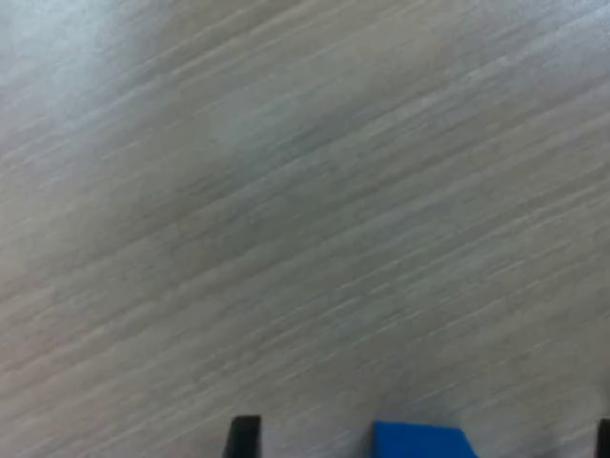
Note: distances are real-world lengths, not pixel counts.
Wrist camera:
What distance is there between the spot at (x=148, y=345) and the spot at (x=96, y=305)?

1.9 centimetres

Any idea how far the spot at (x=126, y=138) is from the spot at (x=248, y=346)?
(a) 6.8 centimetres (b) 1.5 centimetres (c) 3.2 centimetres

(a)

Say the depth of the spot at (x=148, y=345).
(a) 28.5 centimetres (b) 16.8 centimetres

(b)

If I drew a straight line from the spot at (x=53, y=176) to the spot at (x=122, y=343), how long would it be?
(a) 2.6 centimetres (b) 5.1 centimetres

(b)

How far from the camera would you say the spot at (x=126, y=138) is?
(a) 16.3 centimetres (b) 70.5 centimetres (c) 33.9 centimetres

(a)

Distance of the spot at (x=96, y=305) from the lens?
(a) 16.7 centimetres (b) 36.0 centimetres

(a)

In this picture, how far from the camera is the spot at (x=436, y=121)?
(a) 16.0 centimetres (b) 9.5 centimetres

(a)

I need to know if the spot at (x=248, y=346) is closer than 8 centimetres to the camera.
(a) Yes (b) No

(b)

